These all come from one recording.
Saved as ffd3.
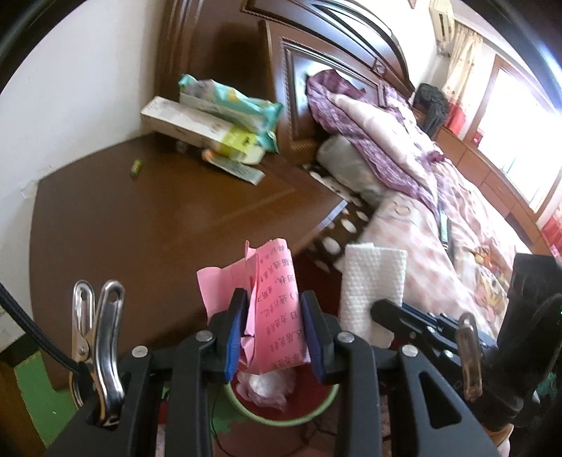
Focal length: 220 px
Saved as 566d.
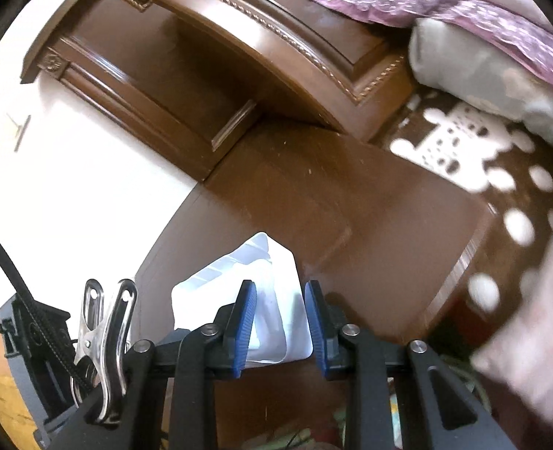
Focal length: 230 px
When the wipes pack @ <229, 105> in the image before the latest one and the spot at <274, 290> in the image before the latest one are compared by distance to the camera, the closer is the spot at <274, 290> in the image before the latest one.
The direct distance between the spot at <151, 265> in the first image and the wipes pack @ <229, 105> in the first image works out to 25 centimetres.
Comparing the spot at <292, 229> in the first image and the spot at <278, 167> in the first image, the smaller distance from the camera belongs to the spot at <292, 229> in the first image.
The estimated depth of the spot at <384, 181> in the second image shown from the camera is 14 centimetres.
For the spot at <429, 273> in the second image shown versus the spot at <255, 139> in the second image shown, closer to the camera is the spot at <429, 273> in the second image shown.
